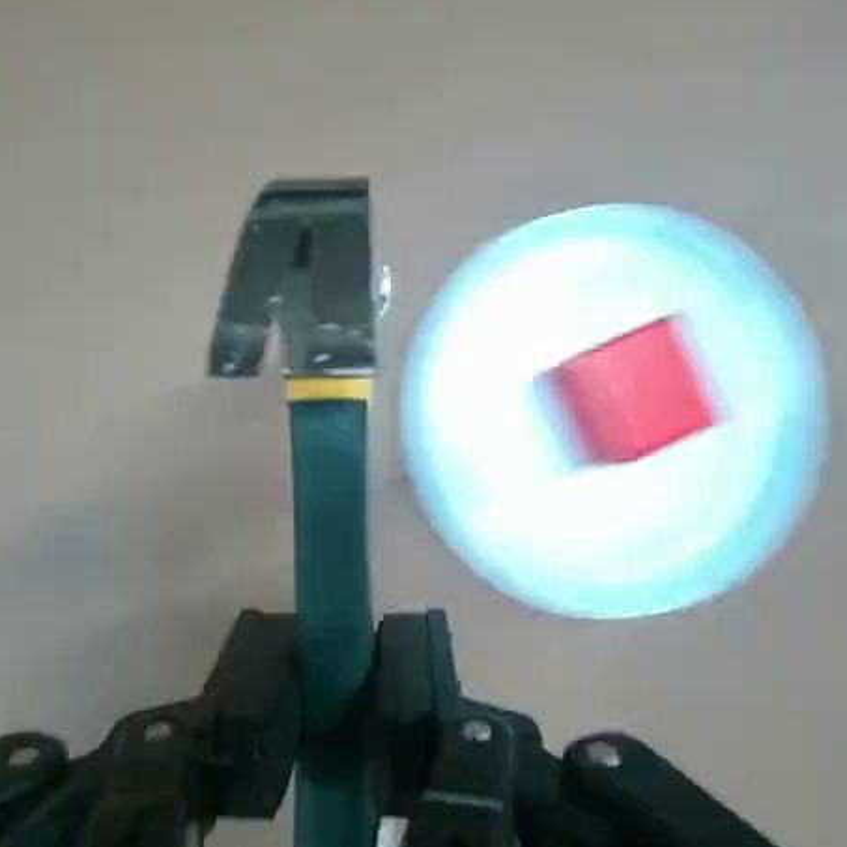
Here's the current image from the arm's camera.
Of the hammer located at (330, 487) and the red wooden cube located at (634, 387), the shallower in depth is the hammer.
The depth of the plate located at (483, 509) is 32.3 centimeters.
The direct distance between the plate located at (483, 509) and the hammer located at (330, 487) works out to 21.5 centimeters.
